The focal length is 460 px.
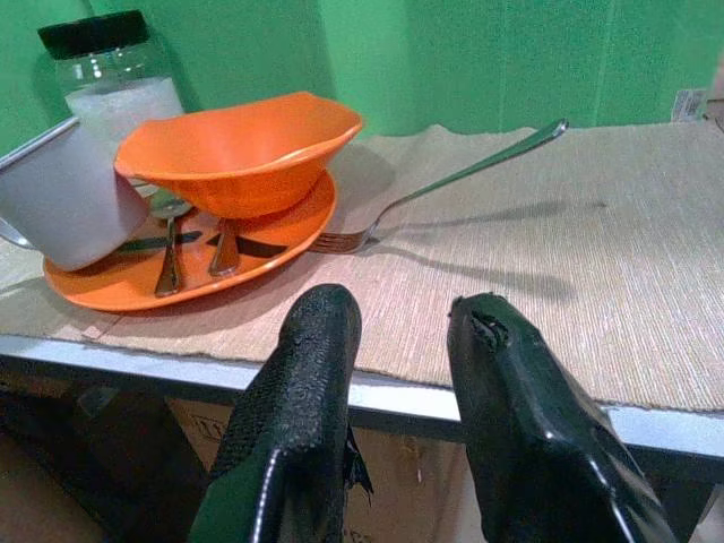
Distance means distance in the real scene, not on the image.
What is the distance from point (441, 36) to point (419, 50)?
2.3 cm

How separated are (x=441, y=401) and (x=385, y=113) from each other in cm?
33.4

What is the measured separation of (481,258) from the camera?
28.0cm

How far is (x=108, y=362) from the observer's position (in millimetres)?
262

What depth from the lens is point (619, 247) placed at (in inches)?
10.57

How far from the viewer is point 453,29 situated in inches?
15.66

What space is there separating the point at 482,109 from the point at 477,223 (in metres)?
0.17

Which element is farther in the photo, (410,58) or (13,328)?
(410,58)

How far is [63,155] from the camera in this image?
276mm

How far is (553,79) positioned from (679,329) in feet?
0.90

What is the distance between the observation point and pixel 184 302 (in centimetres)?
29.2

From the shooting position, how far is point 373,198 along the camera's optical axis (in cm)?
36.6

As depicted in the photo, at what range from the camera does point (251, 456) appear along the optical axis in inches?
2.29

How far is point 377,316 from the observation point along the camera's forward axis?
0.25 metres

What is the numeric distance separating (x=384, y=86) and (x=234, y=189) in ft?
0.76

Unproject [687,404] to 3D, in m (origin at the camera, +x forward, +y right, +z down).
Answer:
(0.183, 0.130, 0.052)

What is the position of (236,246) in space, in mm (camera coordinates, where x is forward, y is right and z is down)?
(324, -90, -20)

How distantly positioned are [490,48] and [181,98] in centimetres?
32.7

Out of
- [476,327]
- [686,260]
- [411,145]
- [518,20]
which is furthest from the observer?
[411,145]

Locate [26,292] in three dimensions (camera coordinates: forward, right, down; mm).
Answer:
(335, -248, 13)

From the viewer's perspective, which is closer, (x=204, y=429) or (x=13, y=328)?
(x=13, y=328)

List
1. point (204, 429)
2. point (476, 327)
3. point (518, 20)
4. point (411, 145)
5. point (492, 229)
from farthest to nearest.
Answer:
point (204, 429), point (411, 145), point (518, 20), point (492, 229), point (476, 327)
